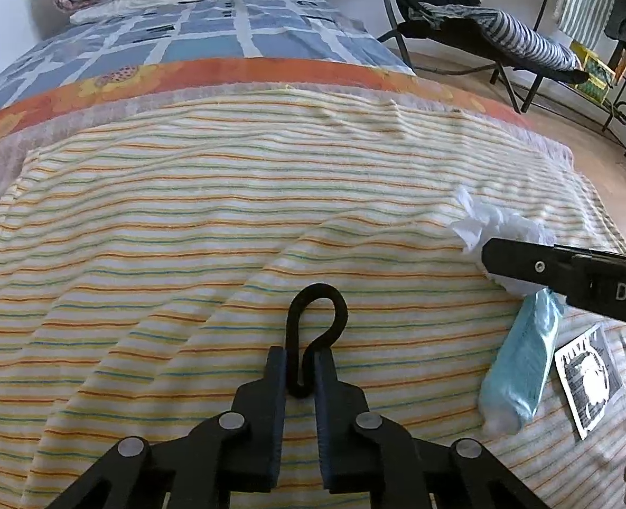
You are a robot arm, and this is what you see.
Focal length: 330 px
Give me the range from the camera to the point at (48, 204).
roughly 15.0 cm
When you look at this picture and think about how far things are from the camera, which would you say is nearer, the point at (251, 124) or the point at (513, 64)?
the point at (251, 124)
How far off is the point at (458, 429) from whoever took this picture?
roughly 11.7 cm
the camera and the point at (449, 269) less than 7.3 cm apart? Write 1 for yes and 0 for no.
0
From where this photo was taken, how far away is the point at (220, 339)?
roughly 12.5 cm
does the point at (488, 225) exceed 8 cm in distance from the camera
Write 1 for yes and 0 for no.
1
